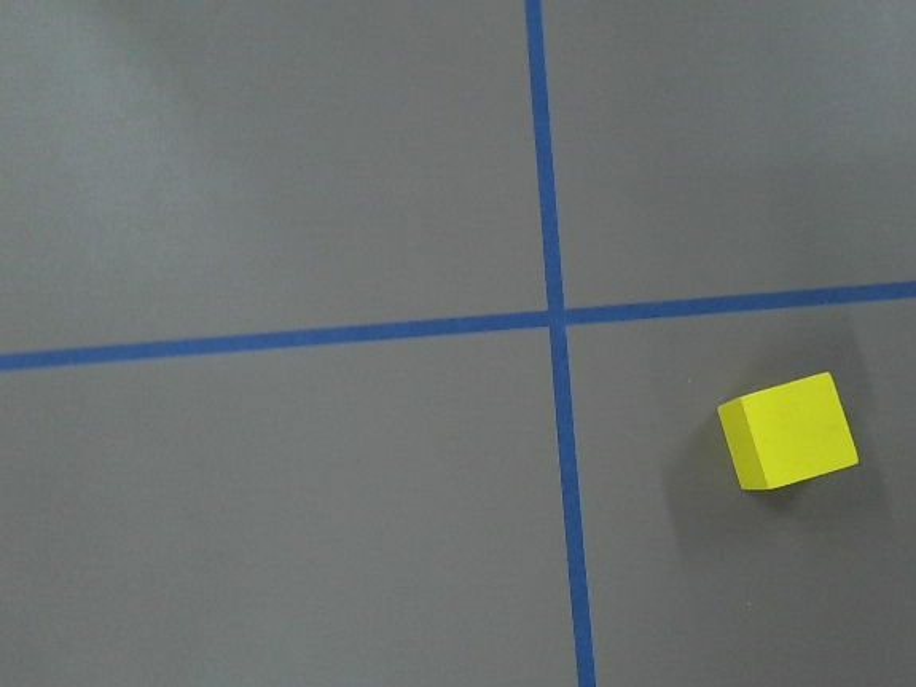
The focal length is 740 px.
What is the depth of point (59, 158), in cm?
46.5
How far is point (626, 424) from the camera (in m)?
0.44
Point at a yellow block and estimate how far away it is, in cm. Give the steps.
Location: (787, 431)
Edge pixels: (729, 451), (845, 416)
Apparent span = sqrt((845 - 729)^2 + (451 - 416)^2) = 121 px
True span: about 6.5 cm
Depth = focal length * true span / apparent span = 740 * 6.5 / 121 = 39.8 cm
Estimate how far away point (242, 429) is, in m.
0.44
